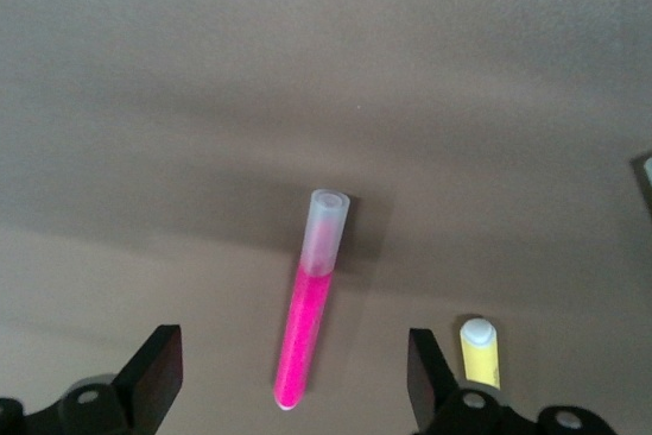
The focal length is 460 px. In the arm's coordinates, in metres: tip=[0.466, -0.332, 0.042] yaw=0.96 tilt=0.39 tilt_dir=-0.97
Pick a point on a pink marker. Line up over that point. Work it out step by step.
Pink marker: at (309, 314)
Spot straight below the gripper: (312, 287)
Gap right in the image ~ -0.002 m
Gap up in the image ~ -0.018 m
Image right, in the arm's axes = (cos(yaw), sin(yaw)) = (cos(0.96), sin(0.96)) = (0.574, 0.819)
Image up, in the arm's axes = (-sin(yaw), cos(yaw)) = (-0.819, 0.574)
Move = gap right * image right + gap up * image up = -0.002 * (0.574, 0.819) + (-0.018) * (-0.819, 0.574) = (0.014, -0.012) m
Goal = tip + move = (0.466, -0.332) + (0.014, -0.012) = (0.480, -0.344) m
Length of the move = sqrt(0.014**2 + (-0.012)**2) = 0.018 m
Already lined up (within 0.02 m)? 0.018 < 0.02, so yes
